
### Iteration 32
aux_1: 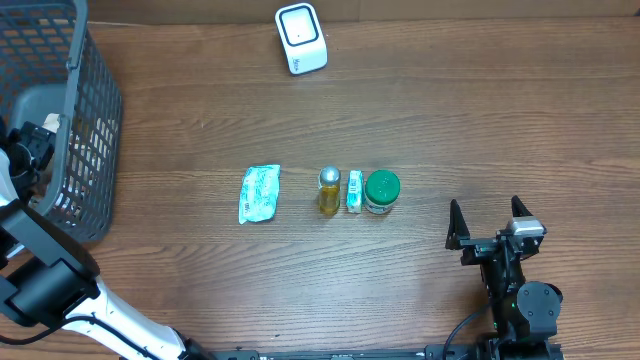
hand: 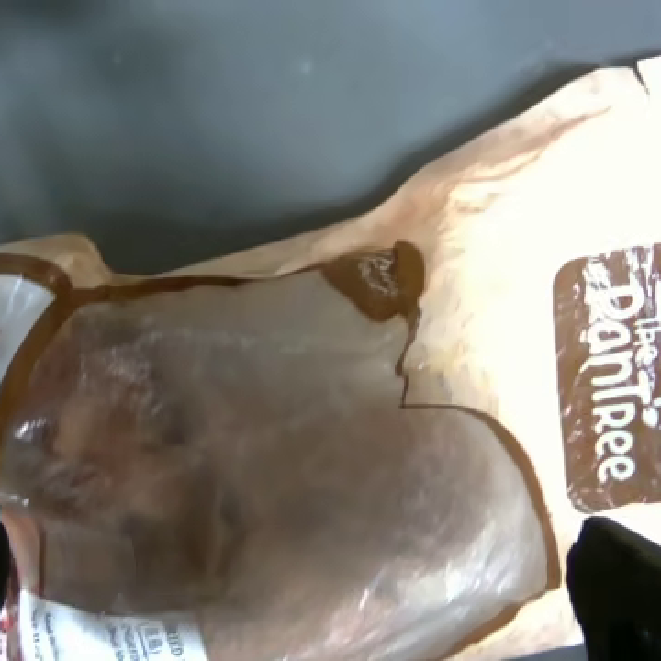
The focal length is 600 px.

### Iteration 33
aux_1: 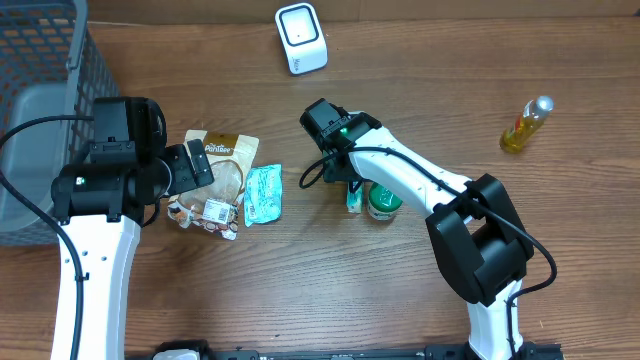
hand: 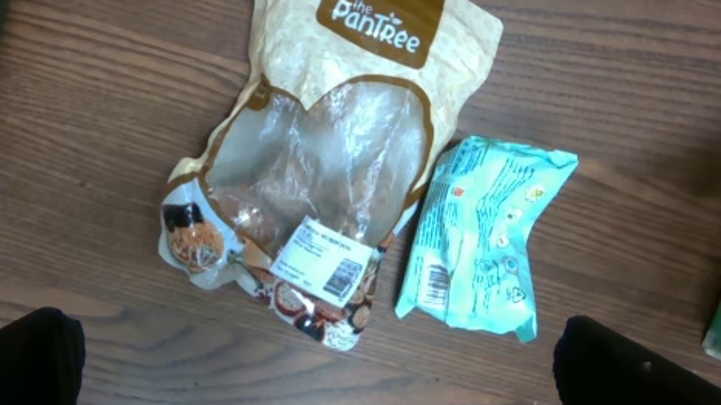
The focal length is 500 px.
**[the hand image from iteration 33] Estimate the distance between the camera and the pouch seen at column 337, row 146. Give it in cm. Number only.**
28.0

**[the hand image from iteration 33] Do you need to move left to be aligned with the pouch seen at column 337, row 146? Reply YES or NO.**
NO

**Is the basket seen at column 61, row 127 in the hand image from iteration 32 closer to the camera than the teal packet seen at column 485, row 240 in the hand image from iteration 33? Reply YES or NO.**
YES

